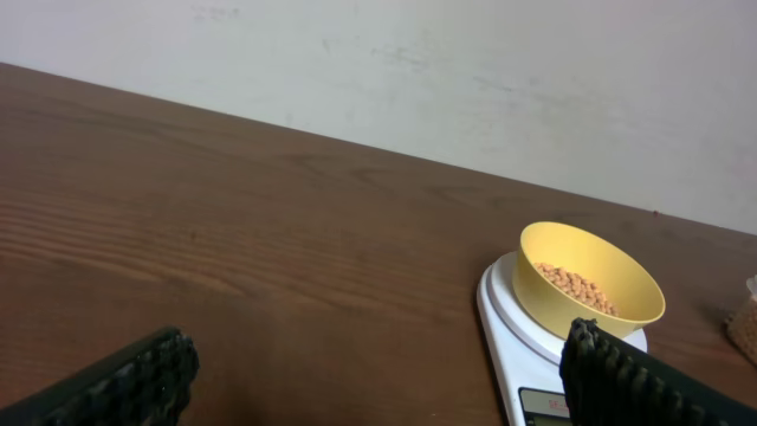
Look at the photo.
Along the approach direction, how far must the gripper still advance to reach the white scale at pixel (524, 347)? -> 15.6 centimeters more.
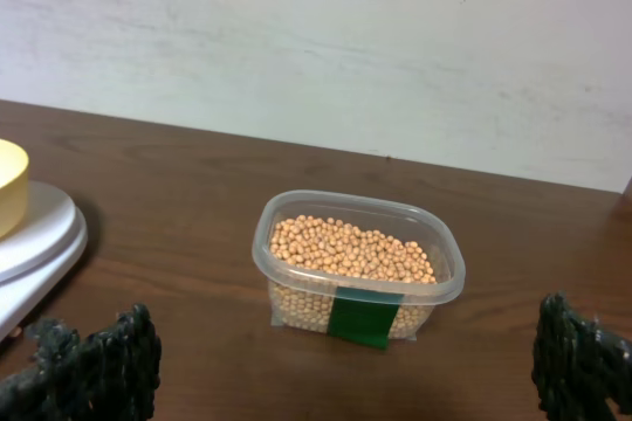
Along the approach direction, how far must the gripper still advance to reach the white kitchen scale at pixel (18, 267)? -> 14.9 centimeters more.
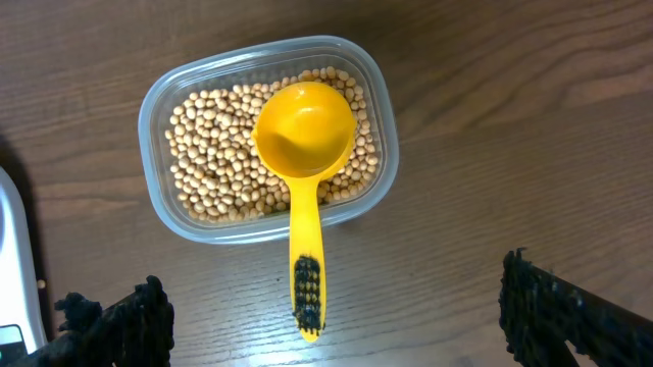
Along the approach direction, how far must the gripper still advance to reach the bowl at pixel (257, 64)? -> 15.7 centimeters more.
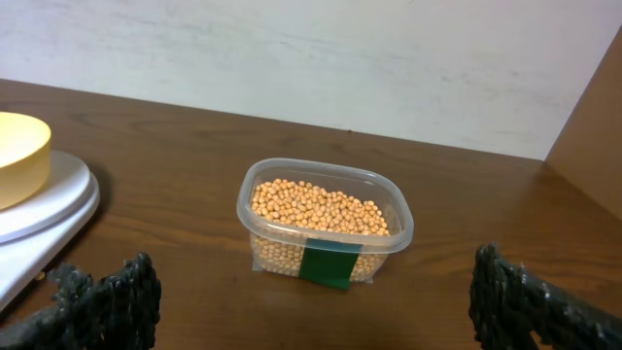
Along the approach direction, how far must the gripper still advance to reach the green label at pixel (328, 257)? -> 14.2 centimeters more.
